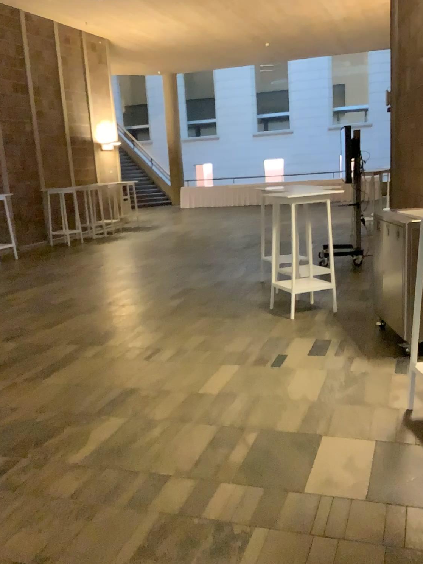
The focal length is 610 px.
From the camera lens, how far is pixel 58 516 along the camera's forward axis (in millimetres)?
2699

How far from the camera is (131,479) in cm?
297

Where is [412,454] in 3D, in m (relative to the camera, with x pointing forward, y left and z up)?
(3.05, -1.02, -0.87)

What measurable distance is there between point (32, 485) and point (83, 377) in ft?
4.89

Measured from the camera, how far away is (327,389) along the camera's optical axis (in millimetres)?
3989

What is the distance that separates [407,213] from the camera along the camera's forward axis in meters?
3.32

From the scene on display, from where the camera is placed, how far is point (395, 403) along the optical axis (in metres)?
3.70

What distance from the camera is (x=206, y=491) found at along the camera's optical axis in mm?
2828

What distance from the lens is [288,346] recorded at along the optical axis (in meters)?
4.90

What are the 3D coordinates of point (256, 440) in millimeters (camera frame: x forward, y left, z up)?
(3313, -249, -869)

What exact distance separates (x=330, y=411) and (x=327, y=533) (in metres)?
1.22

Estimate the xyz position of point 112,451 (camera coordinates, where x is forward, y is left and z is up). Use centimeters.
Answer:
(328, 54, -92)

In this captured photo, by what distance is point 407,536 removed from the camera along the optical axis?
2.42 m

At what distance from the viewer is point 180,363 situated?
4646mm
